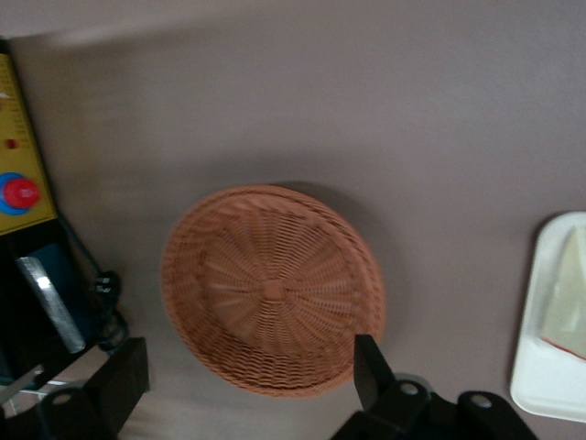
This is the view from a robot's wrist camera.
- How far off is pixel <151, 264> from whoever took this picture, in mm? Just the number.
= 542
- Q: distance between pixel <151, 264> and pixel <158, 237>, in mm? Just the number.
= 49
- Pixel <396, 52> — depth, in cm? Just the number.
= 37
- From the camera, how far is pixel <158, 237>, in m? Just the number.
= 0.52
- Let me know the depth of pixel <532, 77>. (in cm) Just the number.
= 35
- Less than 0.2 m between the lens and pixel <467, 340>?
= no
